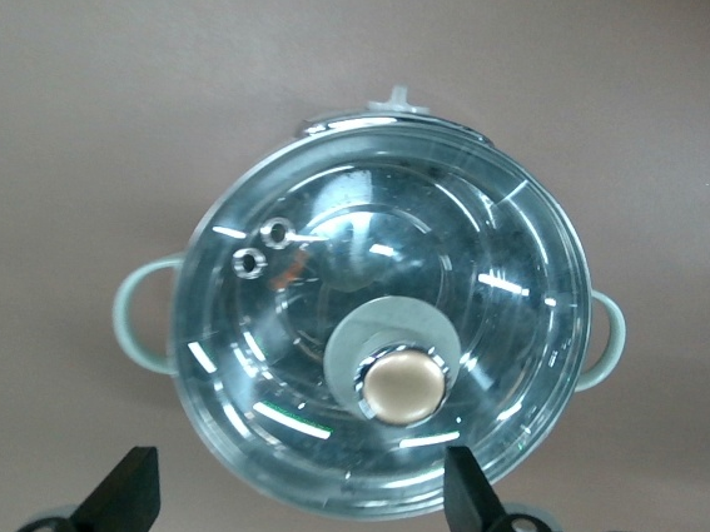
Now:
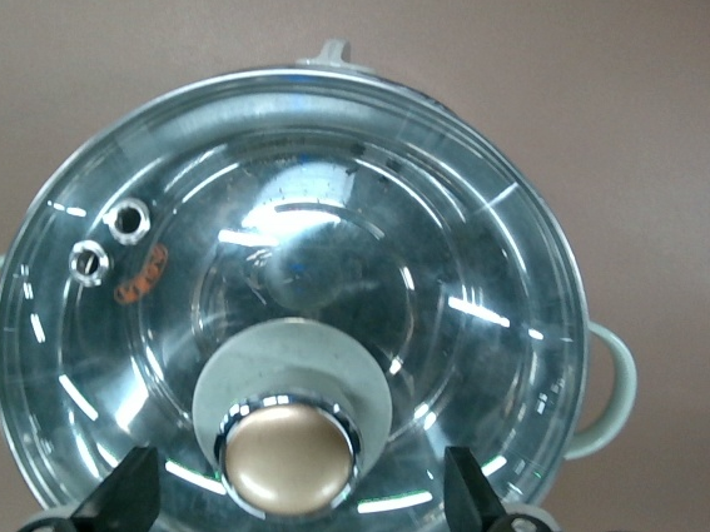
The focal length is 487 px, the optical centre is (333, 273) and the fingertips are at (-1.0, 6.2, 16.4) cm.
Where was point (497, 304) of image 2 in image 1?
[520, 279]
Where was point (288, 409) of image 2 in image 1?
[405, 354]
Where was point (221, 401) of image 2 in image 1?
[345, 354]
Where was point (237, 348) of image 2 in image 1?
[357, 317]
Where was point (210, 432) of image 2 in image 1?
[341, 375]
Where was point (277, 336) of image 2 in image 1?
[384, 308]
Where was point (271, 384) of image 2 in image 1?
[383, 340]
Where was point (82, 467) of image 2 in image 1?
[230, 423]
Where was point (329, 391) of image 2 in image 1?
[424, 342]
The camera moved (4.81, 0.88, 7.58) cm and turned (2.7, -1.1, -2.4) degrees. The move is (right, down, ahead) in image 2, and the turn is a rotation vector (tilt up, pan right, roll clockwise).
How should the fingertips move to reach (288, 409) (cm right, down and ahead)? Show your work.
Match in image 1: (405, 354)
Lens distortion: small
With the camera's turn undone = (405, 354) rotated by (-2.7, 1.1, 2.4) degrees = (411, 381)
Disparity in x = 411 − 288 = 123 px
Pixels from centre = 411 − 333 = 78 px
Depth = (focal length × move right − pixels from centre × move ahead) / disparity = (487 × 4.81 − 78 × 7.58) / 123 = (2342.47 − 591.24) / 123 = 1751.23 / 123 = 14.2 cm
Right of the camera = (x − centre x) × depth / focal length = (288 − 333) × 14.2 / 487 = -1.3 cm
Down from the camera = (y − centre y) × depth / focal length = (409 − 273) × 14.2 / 487 = 4.0 cm
From the fingertips = (right, down, depth) − fingertips = (-1.3, 4.0, 14.2) − (-1.0, 6.2, 16.4) = (-0.3, -2.2, -2.2) cm
Would the fingertips close on that exact spot? no
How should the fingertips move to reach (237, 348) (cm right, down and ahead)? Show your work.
Match in image 1: (357, 317)
Lens distortion: small
With the camera's turn undone = (357, 317) rotated by (-2.7, 1.1, 2.4) degrees = (364, 341)
Disparity in x = 364 − 237 = 127 px
Pixels from centre = 364 − 333 = 31 px
Depth = (focal length × move right − pixels from centre × move ahead) / disparity = (487 × 4.81 − 31 × 7.58) / 127 = (2342.47 − 234.98) / 127 = 2107.49 / 127 = 16.6 cm
Right of the camera = (x − centre x) × depth / focal length = (237 − 333) × 16.6 / 487 = -3.3 cm
Down from the camera = (y − centre y) × depth / focal length = (348 − 273) × 16.6 / 487 = 2.6 cm
From the fingertips = (right, down, depth) − fingertips = (-3.3, 2.6, 16.6) − (-1.0, 6.2, 16.4) = (-2.3, -3.6, 0.2) cm
Would the fingertips close on that exact spot? no
